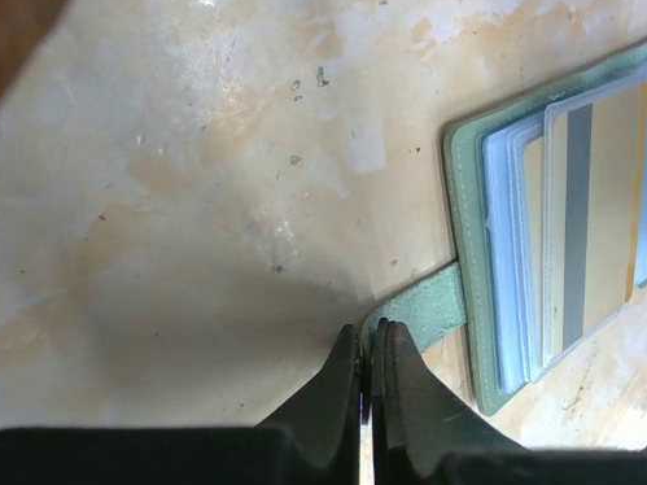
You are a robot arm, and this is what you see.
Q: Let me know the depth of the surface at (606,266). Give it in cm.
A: 20.1 cm
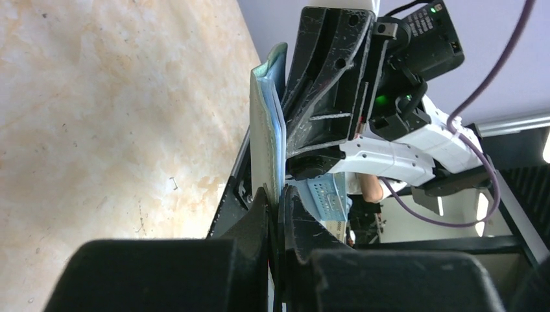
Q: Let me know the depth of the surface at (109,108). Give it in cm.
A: 24.4 cm
